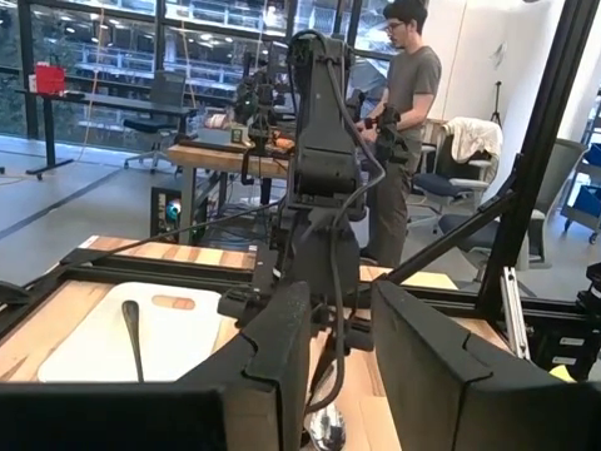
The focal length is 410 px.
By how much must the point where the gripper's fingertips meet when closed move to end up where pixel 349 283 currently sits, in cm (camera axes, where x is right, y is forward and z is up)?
(3.3, 26.4, -3.4)

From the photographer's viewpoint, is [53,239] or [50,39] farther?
[50,39]

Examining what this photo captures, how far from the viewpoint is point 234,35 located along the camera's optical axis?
3988 mm

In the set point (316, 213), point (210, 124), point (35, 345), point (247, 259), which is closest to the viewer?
point (316, 213)

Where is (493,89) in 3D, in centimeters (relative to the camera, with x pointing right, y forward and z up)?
(209.2, 432.2, 146.6)

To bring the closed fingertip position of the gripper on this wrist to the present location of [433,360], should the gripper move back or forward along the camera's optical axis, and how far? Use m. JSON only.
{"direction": "back", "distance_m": 0.042}

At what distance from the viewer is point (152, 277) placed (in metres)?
0.688

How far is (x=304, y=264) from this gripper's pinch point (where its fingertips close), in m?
0.257

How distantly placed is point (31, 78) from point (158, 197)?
6.934ft

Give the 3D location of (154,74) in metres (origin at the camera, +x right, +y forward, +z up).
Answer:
(-1.415, 3.973, 1.466)

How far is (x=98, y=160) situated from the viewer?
14.709 feet

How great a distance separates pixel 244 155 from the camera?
1.853m

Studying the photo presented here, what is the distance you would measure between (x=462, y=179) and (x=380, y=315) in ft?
10.957

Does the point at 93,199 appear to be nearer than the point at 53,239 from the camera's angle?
No

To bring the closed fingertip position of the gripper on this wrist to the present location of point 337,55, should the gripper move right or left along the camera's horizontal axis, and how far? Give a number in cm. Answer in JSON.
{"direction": "right", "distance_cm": 3.4}

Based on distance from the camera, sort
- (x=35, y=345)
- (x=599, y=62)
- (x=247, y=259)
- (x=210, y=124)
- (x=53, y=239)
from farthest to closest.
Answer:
(x=599, y=62)
(x=53, y=239)
(x=210, y=124)
(x=247, y=259)
(x=35, y=345)

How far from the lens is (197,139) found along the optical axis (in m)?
2.040

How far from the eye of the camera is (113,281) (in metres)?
0.673

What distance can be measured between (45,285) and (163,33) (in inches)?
158.79

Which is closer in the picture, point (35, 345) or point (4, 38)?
point (35, 345)

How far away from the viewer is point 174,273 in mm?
713

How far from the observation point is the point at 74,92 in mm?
3950

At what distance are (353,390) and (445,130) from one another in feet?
10.691

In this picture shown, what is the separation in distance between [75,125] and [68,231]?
2.005 meters

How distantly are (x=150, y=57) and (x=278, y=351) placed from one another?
15.087 ft

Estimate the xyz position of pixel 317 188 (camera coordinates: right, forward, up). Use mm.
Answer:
(18, 425, 38)

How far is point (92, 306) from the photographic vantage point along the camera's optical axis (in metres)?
0.605
